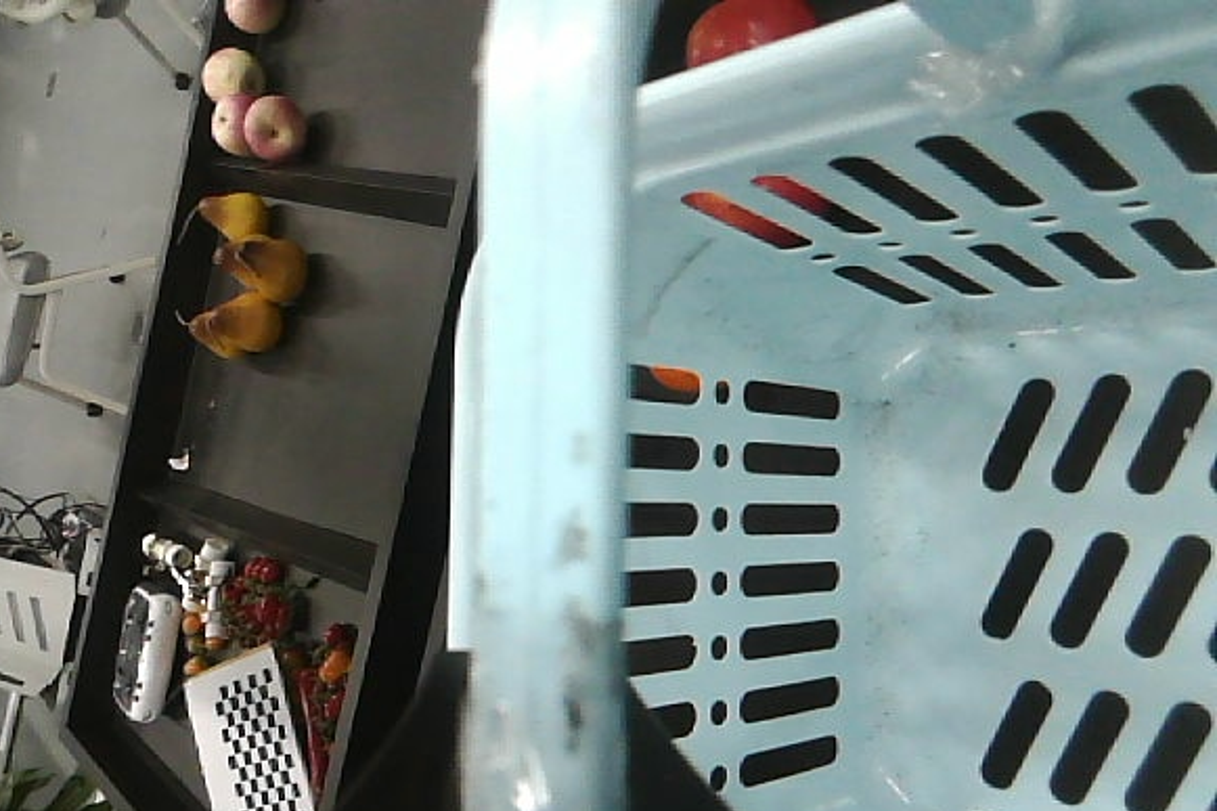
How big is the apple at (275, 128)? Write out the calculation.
True size ≈ 7.6 cm
Edge pixels: (275, 95), (275, 160)
Size in pixels = 160 − 95 = 65 px
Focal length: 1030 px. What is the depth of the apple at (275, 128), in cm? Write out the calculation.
Depth = focal length × true size / size in pixels = 1030 × 7.6 / 65 = 120.4 cm
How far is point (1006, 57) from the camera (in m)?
0.169
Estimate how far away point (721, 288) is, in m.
0.257
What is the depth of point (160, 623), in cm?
132.2
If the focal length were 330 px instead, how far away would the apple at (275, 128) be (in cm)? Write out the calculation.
Depth = focal length × true size / size in pixels = 330 × 7.6 / 65 = 38.6 cm
